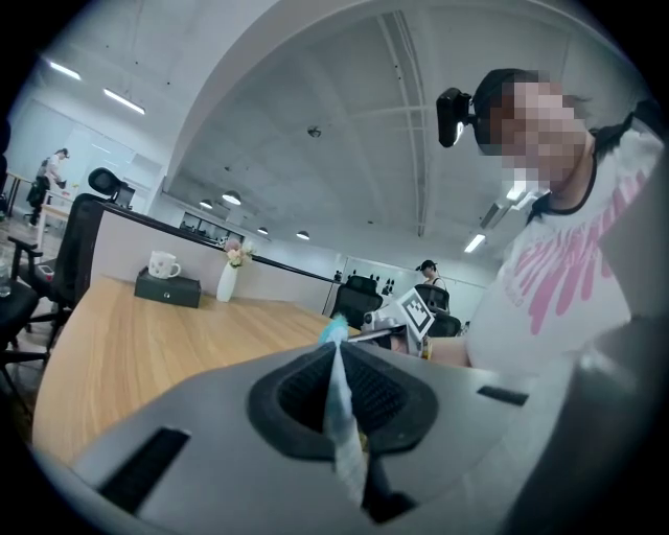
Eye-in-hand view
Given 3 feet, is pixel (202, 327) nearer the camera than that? yes
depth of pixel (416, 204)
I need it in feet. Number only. 11
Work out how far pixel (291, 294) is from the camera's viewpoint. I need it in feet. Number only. 4
